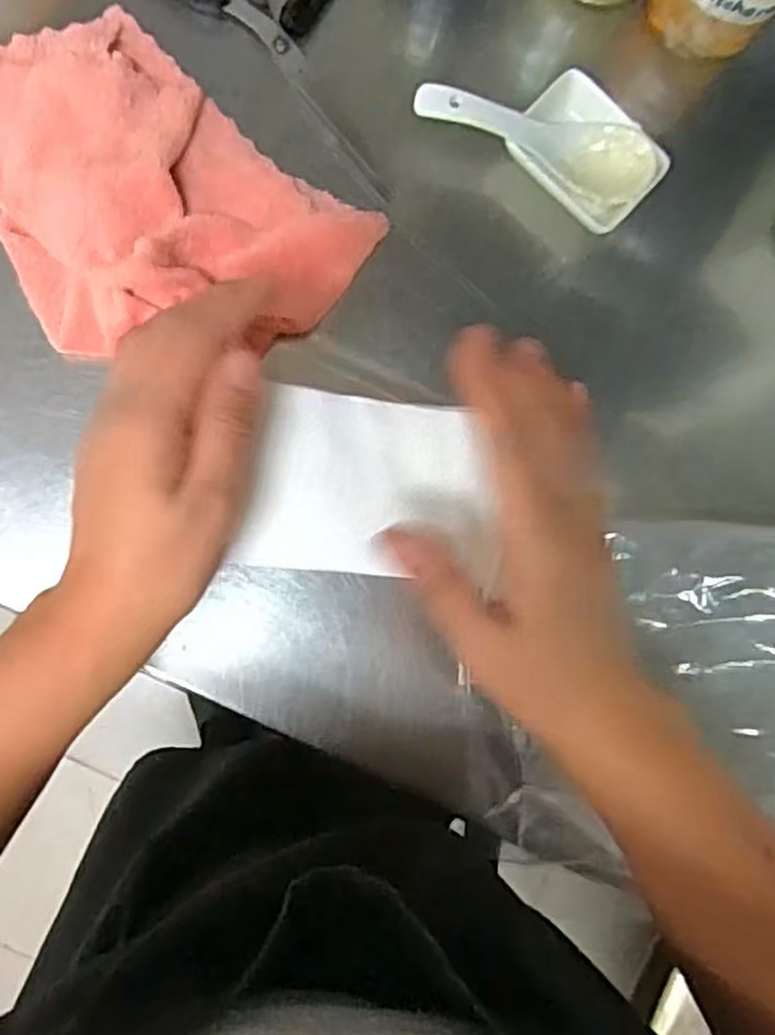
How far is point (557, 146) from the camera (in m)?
0.394
